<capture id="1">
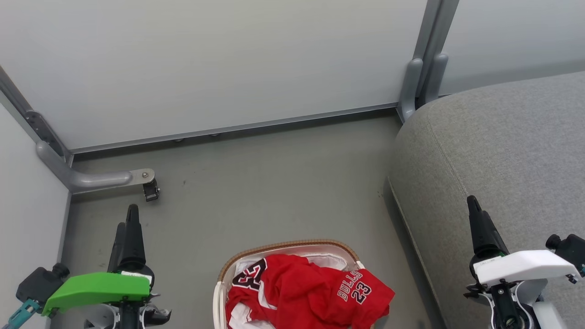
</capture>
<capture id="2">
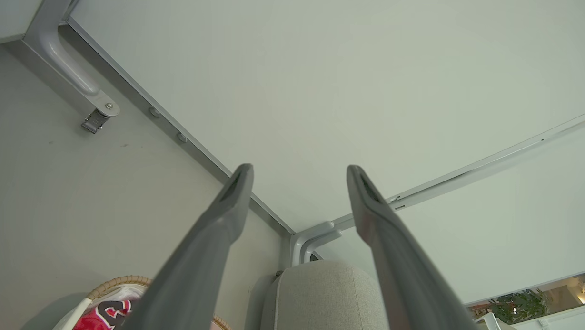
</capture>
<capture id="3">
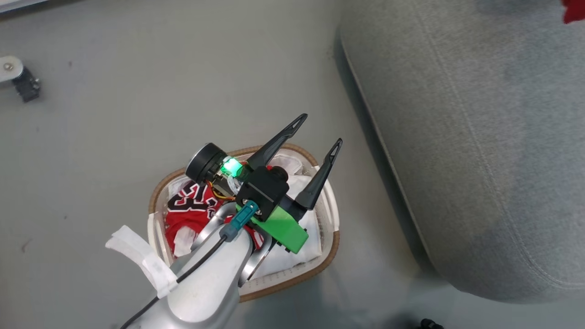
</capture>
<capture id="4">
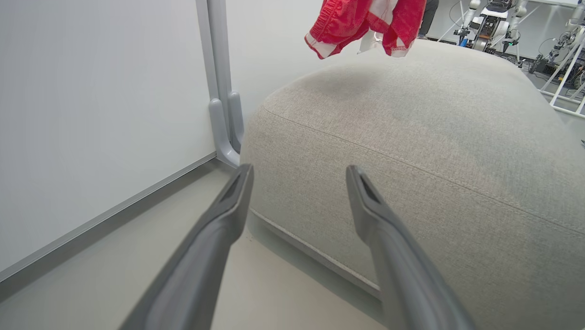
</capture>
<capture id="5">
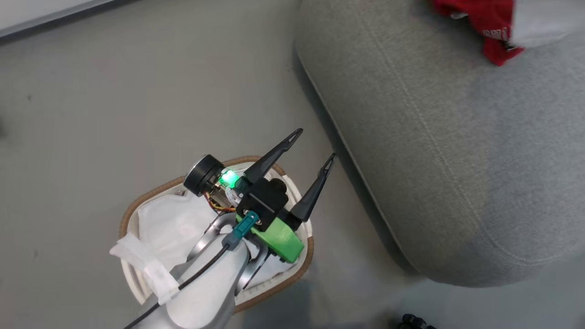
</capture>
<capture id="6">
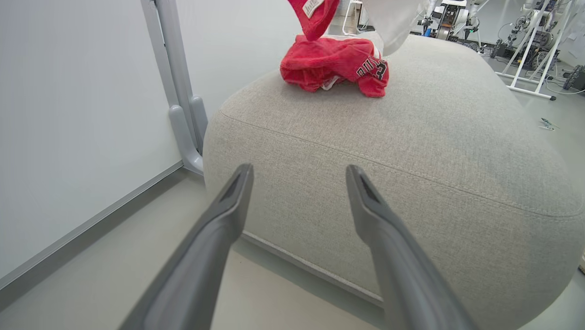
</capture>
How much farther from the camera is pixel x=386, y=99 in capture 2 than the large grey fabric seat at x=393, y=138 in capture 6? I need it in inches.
12.7
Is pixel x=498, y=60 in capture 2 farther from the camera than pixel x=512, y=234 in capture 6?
yes
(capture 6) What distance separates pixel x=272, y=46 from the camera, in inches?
35.5
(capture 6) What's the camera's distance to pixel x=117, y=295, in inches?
17.3
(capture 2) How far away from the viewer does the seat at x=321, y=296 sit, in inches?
22.7
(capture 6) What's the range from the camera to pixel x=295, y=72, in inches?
14.2
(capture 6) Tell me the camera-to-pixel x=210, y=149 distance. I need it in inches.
15.9
